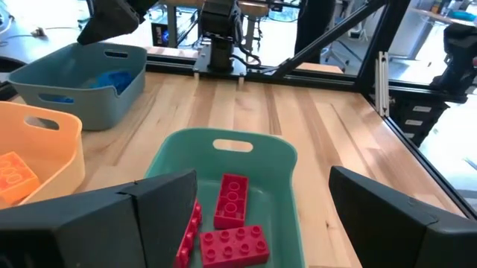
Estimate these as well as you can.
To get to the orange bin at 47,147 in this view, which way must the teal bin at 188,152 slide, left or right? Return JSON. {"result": "left"}
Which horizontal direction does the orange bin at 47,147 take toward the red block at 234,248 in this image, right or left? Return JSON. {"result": "right"}
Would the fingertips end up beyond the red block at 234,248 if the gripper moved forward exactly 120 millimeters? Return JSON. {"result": true}
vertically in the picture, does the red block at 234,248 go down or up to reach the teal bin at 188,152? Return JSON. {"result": "up"}
